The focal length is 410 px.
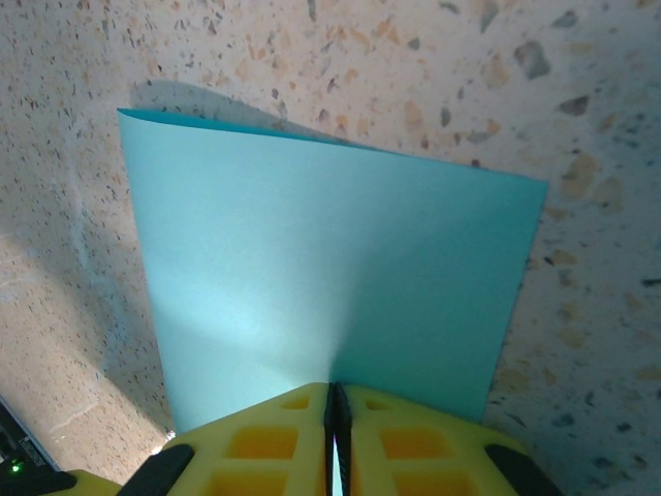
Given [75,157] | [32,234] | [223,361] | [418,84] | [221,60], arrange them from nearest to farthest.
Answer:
[418,84], [221,60], [223,361], [75,157], [32,234]

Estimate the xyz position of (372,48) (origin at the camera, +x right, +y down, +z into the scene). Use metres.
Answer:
(0.006, -0.031, 0.061)

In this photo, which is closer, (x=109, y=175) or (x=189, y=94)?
(x=189, y=94)

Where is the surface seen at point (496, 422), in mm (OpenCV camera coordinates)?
(29, 30, 70)

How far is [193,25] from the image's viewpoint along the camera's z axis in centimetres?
8.2

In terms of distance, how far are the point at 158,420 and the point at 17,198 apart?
0.120 metres

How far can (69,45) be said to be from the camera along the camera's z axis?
11.3 cm

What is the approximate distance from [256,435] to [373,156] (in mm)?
52

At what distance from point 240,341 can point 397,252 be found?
54mm

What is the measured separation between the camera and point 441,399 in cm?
7.5

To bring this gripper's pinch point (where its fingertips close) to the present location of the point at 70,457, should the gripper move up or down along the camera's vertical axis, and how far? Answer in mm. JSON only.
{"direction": "down", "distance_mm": 122}

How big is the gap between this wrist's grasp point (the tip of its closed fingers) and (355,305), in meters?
0.028

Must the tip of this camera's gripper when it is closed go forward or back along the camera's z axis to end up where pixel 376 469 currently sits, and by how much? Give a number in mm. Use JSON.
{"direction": "back", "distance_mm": 37}

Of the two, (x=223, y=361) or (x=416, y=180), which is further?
(x=223, y=361)

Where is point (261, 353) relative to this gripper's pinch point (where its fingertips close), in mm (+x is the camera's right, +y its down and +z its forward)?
(-19, -9, 8)

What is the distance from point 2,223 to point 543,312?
0.833 ft

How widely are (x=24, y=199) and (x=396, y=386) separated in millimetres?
184

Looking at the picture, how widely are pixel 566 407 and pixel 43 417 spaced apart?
15.07 inches

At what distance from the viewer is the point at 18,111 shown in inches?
5.89

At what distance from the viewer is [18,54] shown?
0.134m

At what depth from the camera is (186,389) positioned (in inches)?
5.17

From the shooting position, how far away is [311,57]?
0.068 metres

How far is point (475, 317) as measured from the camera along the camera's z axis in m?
0.066

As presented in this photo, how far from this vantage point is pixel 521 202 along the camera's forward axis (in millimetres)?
56

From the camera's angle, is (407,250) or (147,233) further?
(147,233)

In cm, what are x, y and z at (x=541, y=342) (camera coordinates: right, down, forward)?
(3.2, 1.4, 6.1)

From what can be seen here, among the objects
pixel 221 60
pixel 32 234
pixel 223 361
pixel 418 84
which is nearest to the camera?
pixel 418 84
